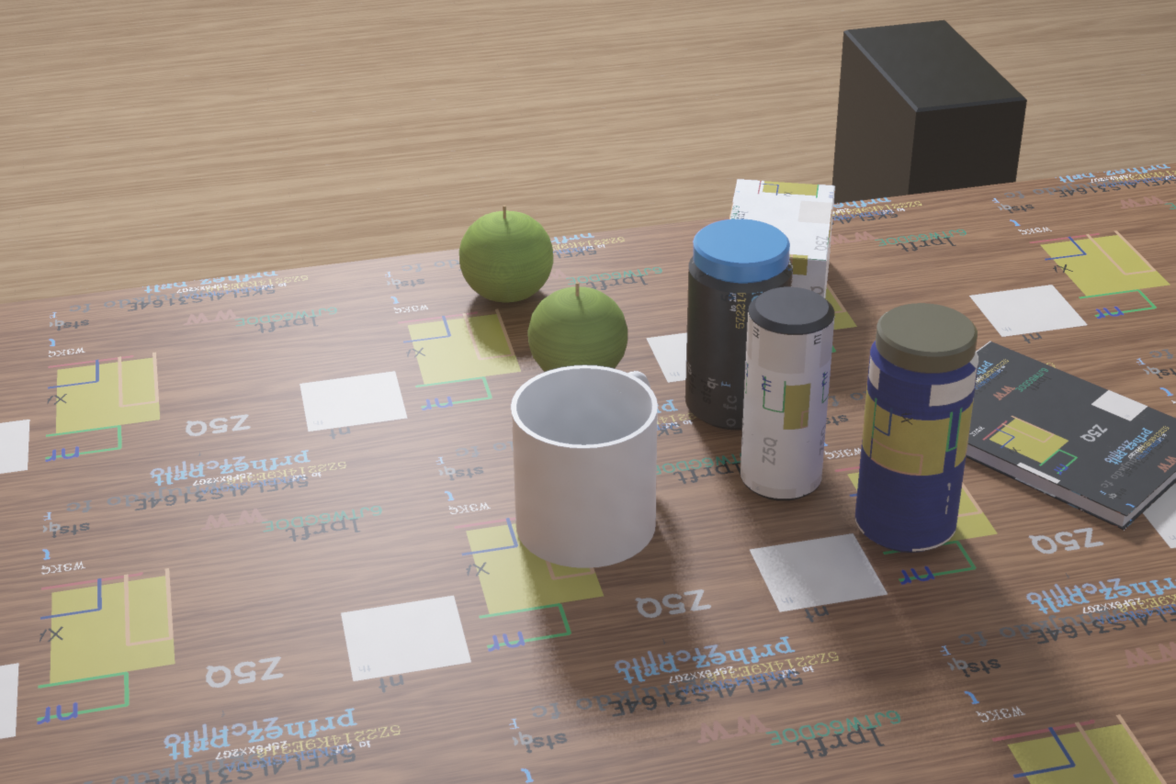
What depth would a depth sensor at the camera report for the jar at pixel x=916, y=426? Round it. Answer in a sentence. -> It's about 1.1 meters away.
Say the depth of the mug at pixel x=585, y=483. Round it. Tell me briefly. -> Somewhere near 1.1 meters.
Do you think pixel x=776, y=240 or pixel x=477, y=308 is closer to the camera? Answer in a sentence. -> The closer one is pixel x=776, y=240.
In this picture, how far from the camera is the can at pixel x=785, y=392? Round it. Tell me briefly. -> About 1.1 meters.
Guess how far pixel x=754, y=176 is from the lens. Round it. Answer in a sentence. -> It's about 3.1 meters away.
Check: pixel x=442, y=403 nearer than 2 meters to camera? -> Yes.
